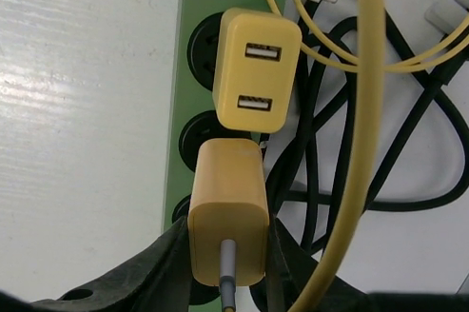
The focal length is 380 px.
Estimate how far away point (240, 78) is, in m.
0.13
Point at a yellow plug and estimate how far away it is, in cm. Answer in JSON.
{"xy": [259, 42], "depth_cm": 12.5}
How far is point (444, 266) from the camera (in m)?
0.31
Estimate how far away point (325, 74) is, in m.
0.21
